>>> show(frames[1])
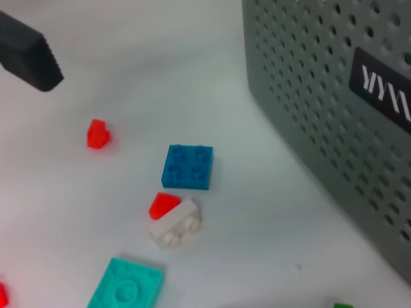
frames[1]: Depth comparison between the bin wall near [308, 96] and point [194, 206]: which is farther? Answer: Point [194, 206]
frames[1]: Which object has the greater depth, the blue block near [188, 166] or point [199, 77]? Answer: Point [199, 77]
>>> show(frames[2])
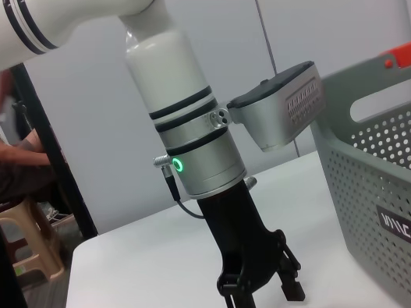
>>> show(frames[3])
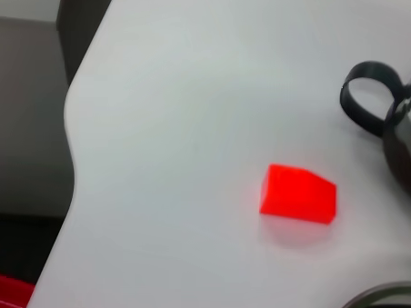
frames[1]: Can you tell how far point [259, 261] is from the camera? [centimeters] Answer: 22.4 centimetres
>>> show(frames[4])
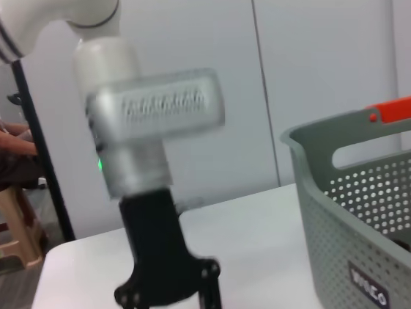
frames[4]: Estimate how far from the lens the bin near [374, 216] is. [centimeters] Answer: 53.4 centimetres
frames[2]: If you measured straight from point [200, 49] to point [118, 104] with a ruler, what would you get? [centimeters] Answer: 16.5 centimetres
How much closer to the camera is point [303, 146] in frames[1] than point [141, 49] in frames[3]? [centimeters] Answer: 4.7 centimetres
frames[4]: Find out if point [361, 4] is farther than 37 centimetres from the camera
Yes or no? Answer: Yes
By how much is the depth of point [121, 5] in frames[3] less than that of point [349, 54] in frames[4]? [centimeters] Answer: 48.0 centimetres
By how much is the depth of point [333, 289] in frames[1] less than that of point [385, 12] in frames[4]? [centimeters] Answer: 54.7 centimetres
